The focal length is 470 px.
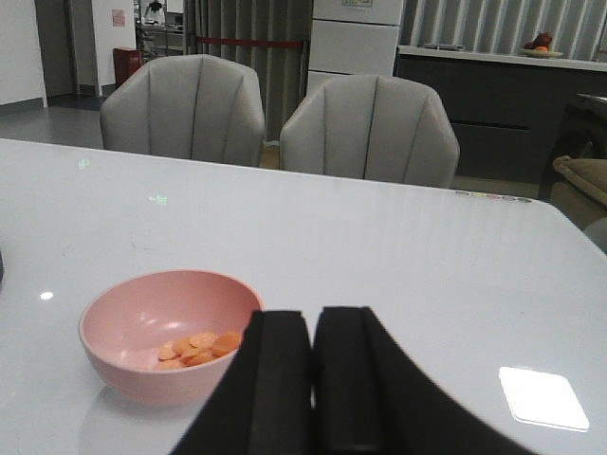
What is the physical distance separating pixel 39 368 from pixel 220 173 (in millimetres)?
544

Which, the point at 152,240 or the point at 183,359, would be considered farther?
the point at 152,240

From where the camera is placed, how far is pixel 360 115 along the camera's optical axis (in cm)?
133.7

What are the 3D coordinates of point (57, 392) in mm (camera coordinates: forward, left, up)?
(350, 181, -131)

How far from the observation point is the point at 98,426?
325 millimetres

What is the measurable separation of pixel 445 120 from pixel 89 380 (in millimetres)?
1090

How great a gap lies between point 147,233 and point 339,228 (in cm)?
26.4

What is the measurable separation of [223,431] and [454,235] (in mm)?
656

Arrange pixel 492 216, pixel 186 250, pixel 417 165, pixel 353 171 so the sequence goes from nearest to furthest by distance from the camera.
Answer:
pixel 186 250
pixel 492 216
pixel 417 165
pixel 353 171

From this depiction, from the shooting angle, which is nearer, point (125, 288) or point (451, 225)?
point (125, 288)

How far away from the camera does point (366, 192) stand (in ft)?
2.735

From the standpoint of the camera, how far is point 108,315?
14.66 inches

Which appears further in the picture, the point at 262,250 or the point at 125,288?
the point at 262,250

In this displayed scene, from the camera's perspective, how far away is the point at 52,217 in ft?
2.093

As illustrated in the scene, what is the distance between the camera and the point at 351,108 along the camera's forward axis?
4.371 feet

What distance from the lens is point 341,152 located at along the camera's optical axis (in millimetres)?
1341

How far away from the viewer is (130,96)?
4.504 feet

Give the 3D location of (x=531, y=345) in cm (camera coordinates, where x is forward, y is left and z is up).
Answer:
(45.1, -22.1, -12.4)

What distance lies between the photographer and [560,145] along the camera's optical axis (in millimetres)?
2017

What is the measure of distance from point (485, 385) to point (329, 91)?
1057 millimetres

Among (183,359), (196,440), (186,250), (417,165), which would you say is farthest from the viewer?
(417,165)

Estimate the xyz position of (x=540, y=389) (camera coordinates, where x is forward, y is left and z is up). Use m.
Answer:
(0.395, -0.200, -0.145)

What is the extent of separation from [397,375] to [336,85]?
4.293 ft
